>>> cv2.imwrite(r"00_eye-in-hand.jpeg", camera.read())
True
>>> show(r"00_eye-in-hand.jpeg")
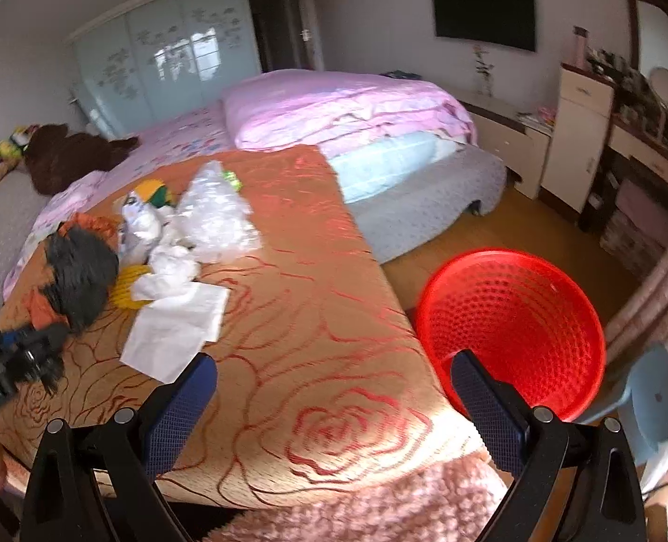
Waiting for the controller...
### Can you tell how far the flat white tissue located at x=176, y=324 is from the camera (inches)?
7.1

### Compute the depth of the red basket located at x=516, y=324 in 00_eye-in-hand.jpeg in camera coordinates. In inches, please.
12.8

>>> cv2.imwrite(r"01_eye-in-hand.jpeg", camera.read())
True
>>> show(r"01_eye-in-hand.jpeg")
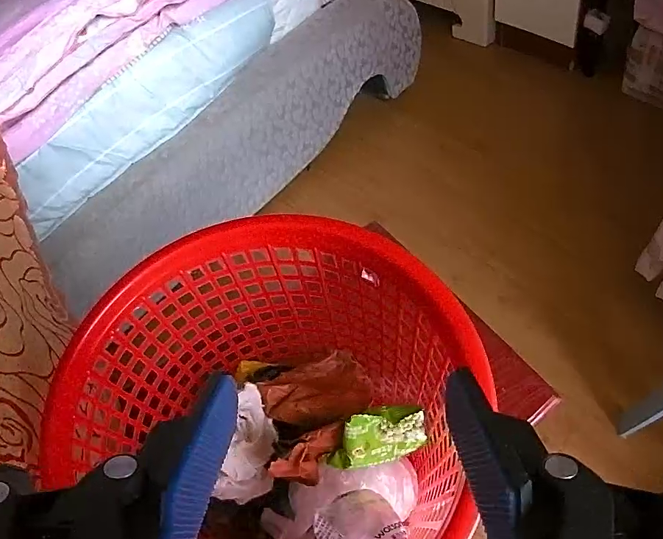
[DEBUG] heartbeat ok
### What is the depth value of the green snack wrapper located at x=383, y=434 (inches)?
8.9

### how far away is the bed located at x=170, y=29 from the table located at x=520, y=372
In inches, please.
32.0

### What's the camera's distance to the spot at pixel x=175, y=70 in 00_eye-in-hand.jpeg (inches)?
98.6

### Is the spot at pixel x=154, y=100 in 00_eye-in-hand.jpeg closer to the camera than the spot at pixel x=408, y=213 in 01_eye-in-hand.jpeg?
nope

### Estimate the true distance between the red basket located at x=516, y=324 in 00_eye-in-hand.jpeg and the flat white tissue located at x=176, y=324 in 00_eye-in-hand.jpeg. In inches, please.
15.1

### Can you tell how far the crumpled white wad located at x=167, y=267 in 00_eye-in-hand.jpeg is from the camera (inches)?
7.5

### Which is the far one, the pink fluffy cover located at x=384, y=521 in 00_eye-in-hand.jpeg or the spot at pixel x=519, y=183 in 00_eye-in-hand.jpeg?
spot at pixel x=519, y=183 in 00_eye-in-hand.jpeg

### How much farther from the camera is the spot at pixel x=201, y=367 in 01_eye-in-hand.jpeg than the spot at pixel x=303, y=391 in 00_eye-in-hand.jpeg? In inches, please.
4.6

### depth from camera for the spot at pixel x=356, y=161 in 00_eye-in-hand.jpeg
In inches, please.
33.9

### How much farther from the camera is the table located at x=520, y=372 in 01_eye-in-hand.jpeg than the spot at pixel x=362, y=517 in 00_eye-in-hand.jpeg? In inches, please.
8.1

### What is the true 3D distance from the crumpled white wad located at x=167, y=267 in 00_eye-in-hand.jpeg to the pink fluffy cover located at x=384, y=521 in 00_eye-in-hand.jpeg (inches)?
9.1

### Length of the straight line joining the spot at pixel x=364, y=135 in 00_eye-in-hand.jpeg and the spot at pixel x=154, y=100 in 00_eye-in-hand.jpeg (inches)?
133.0

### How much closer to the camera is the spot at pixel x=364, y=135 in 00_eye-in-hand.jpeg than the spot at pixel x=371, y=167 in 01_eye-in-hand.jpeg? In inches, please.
7.6

